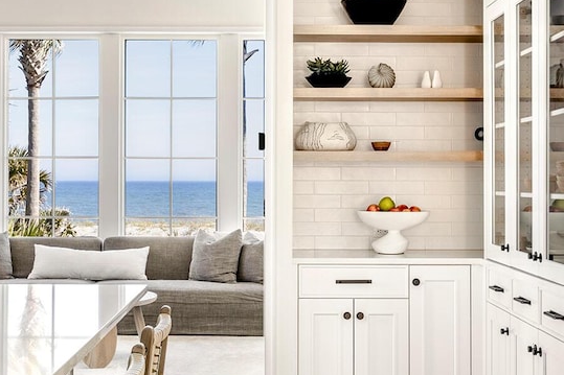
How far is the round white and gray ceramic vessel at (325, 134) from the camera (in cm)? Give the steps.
Opposite edges: (295, 136), (355, 136)
Actual size: about 30.2 cm
Size in pixels = 355 - 295 = 60 px
Focal length: about 840 px
Distance from the camera = focal length * actual size / size in pixels = 840 * 30.2 / 60 = 422.8 cm
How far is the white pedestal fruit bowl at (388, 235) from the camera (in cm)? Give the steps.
Opposite edges: (358, 215), (428, 215)
Actual size: about 34.1 cm
Size in pixels = 428 - 358 = 70 px
Distance from the camera = focal length * actual size / size in pixels = 840 * 34.1 / 70 = 409.2 cm
